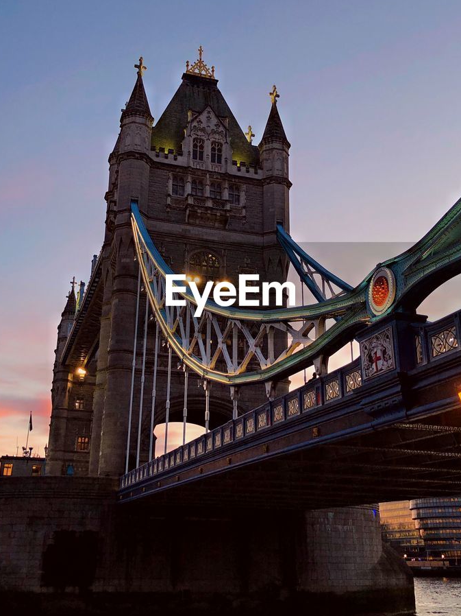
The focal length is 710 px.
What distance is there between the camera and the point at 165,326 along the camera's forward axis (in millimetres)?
38328

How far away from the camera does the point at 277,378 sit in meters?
21.4

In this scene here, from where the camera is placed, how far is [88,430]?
237ft

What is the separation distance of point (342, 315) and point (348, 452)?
3.53 metres

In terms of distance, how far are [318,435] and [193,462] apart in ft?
28.7

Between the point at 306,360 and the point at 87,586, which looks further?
the point at 87,586

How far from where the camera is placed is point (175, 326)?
123ft

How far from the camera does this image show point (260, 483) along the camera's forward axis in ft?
83.2

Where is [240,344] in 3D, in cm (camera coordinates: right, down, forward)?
(73, 255, 5052)

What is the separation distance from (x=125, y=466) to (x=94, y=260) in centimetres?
3557

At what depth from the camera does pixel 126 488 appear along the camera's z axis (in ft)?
115

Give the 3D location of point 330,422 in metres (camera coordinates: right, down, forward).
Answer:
(2.32, 2.64, 16.50)

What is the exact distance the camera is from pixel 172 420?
52.0 m

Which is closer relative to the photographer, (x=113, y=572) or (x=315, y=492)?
(x=315, y=492)

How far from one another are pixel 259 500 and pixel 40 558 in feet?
38.5

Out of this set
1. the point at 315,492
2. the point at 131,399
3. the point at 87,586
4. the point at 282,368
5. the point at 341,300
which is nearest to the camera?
the point at 341,300

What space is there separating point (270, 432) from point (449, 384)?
25.3ft

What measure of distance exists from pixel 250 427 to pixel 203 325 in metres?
26.6

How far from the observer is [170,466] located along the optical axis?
2789cm

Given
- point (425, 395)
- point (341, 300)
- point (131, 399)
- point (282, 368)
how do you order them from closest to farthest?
point (425, 395) → point (341, 300) → point (282, 368) → point (131, 399)

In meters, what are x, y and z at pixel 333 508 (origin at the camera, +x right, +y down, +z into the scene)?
(5.57, 10.84, 38.65)

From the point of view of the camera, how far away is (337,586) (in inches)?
1490

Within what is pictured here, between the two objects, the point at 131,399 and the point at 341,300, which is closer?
the point at 341,300
